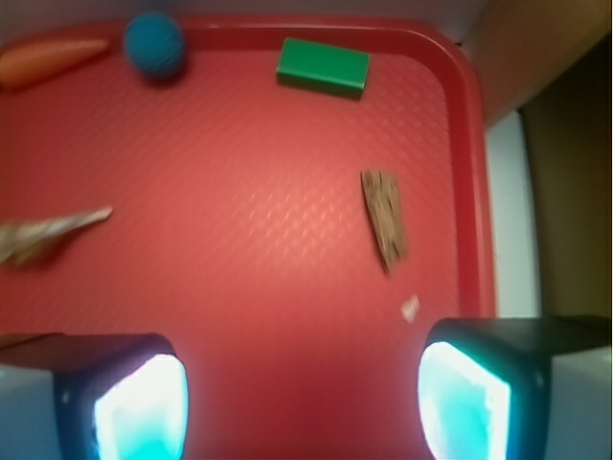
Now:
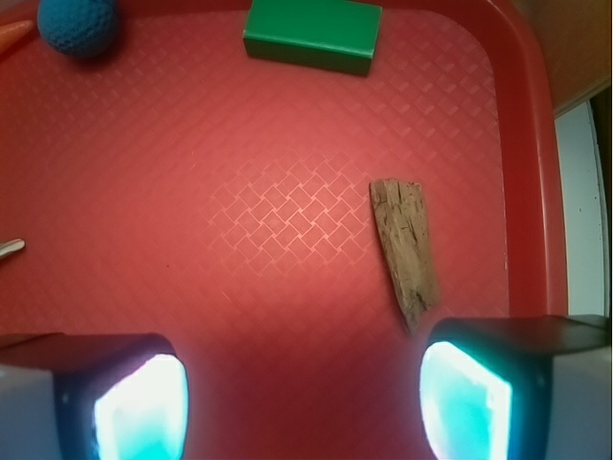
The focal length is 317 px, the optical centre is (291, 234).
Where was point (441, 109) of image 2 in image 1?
[409, 124]
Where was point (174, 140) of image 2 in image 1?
[225, 141]
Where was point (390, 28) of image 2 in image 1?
[376, 67]
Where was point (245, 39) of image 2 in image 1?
[278, 73]
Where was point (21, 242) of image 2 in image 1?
[110, 208]
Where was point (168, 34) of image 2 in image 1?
[219, 65]
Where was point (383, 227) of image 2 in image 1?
[370, 200]
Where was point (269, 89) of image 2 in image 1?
[292, 107]
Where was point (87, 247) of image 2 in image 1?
[160, 215]
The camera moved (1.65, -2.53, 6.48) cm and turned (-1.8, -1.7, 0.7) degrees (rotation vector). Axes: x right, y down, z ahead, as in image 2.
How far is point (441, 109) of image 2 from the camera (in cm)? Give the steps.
Match in image 1: (409, 124)
Lens distortion: small
Without the rotation = (409, 124) rotated by (1.8, 1.7, -0.7) degrees = (420, 110)
Shift in x = 420 - 441 = -21 px
Pixels from centre = 420 - 291 = 129 px
Depth = (focal length * move right - pixels from centre * move ahead) / shift = (317 * 1.65 - 129 * 6.48) / (-21) = (523.05 - 835.92) / (-21) = -312.87 / (-21) = 14.9 cm
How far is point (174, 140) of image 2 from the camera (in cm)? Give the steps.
Match in image 1: (225, 141)
Lens distortion: small
Without the rotation = (225, 141) rotated by (1.8, 1.7, -0.7) degrees = (233, 131)
Shift in x = 233 - 174 = 59 px
Pixels from centre = 233 - 291 = -58 px
Depth = (focal length * move right - pixels from centre * move ahead) / shift = (317 * 1.65 - (-58) * 6.48) / 59 = (523.05 - (-375.84)) / 59 = 898.89 / 59 = 15.2 cm
